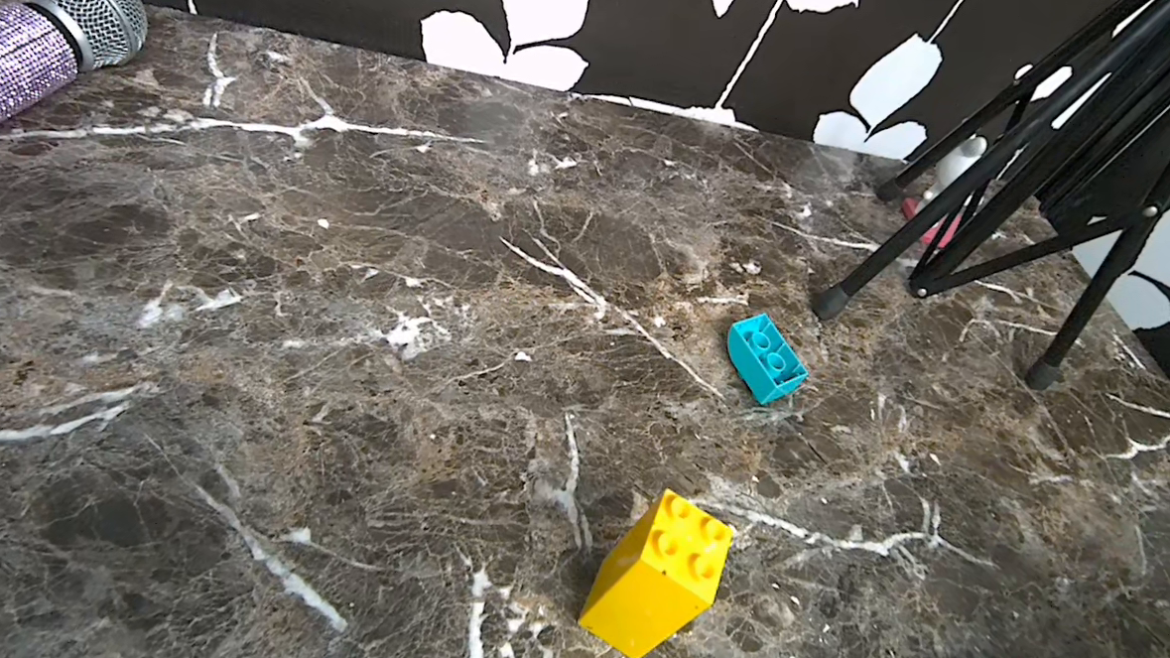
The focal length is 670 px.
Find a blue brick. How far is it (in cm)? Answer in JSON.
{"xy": [765, 360], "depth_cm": 42.3}
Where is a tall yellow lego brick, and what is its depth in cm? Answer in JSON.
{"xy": [659, 575], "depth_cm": 24.8}
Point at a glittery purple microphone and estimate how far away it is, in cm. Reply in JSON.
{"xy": [76, 21], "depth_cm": 35.4}
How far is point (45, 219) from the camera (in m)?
0.323
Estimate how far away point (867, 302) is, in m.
0.538
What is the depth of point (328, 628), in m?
0.266
